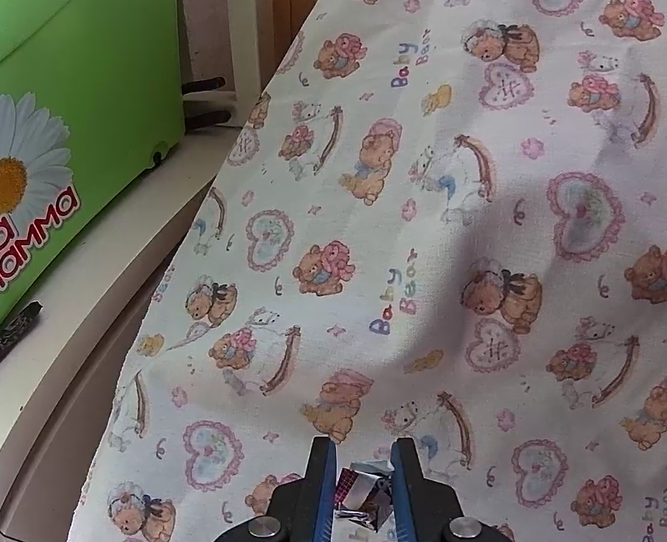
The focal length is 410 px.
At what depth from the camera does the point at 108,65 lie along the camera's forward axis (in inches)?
9.19

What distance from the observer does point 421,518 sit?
74mm

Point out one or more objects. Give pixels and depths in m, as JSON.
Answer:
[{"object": "white ledge", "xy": [84, 312], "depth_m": 0.230}, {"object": "teddy-bear tablecloth", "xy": [494, 200], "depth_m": 0.150}, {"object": "small crumpled foil wrapper", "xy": [365, 492], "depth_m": 0.115}]

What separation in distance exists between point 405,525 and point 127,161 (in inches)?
12.90

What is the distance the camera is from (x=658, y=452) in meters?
0.149

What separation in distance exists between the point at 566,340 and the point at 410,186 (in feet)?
0.328

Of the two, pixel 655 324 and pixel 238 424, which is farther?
pixel 238 424

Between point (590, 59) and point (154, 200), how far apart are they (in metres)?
0.312

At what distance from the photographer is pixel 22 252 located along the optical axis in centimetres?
21.6

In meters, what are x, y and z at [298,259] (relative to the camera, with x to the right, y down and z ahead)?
(-0.019, -0.006, 0.216)

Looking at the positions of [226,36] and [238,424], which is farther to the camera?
[226,36]

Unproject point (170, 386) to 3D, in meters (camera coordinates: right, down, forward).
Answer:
(-0.087, 0.058, 0.197)

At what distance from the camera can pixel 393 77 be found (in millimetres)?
204

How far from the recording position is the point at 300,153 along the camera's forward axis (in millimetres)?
234

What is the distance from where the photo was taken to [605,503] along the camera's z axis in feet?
0.514

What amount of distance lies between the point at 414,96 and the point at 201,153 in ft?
0.768

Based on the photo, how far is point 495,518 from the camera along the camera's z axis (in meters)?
0.160
